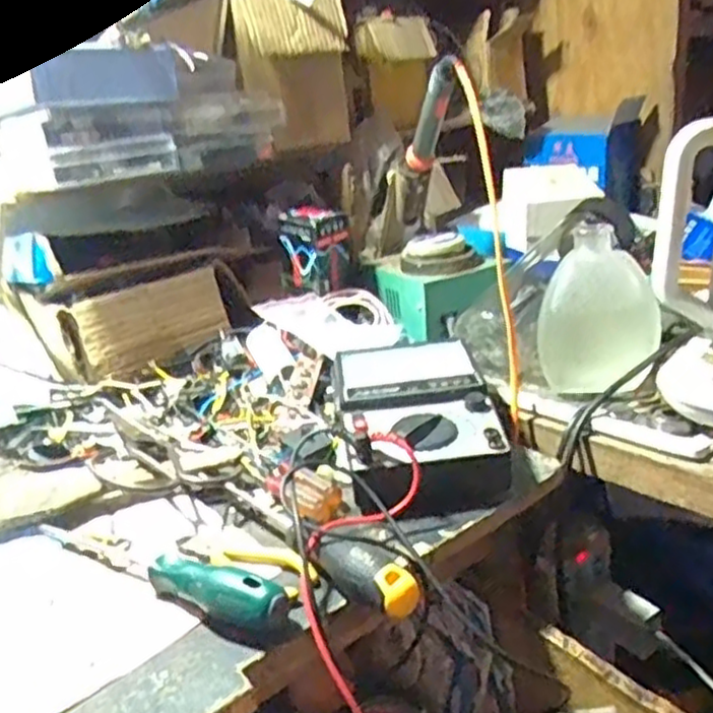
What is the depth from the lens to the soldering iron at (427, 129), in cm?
68.5
